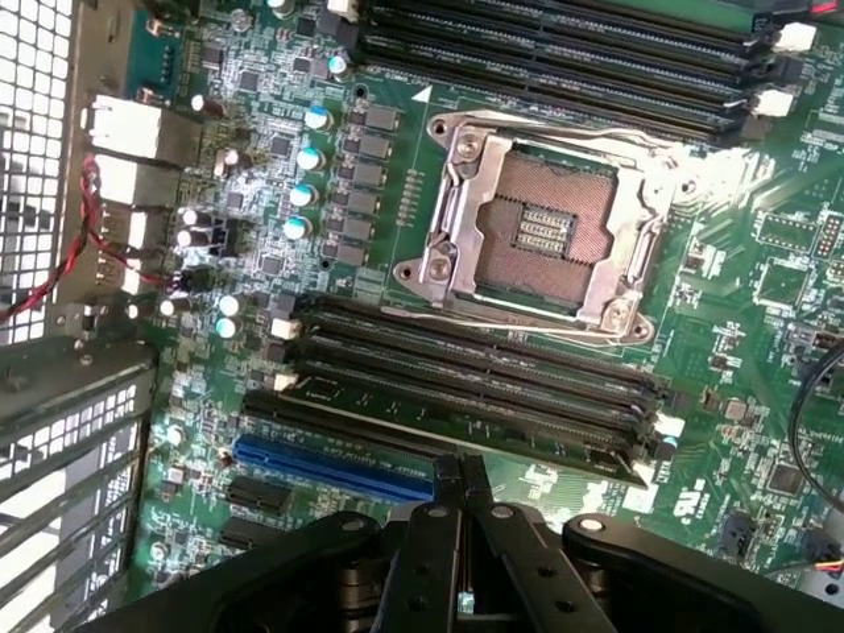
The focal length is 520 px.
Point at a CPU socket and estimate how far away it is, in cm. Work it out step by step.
Location: (551, 211)
Endpoints: (437, 202), (656, 243)
Apparent span = √((656 − 437)² + (243 − 202)²) = 223 px
True span ≈ 8.2 cm
Distance from the camera = focal length × true span ÷ apparent span = 520 × 8.2 ÷ 223 = 19.1 cm
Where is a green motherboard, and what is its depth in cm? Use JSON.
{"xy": [745, 280], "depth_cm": 19.3}
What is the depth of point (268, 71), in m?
0.196
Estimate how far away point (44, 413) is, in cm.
16.3
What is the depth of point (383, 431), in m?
0.209
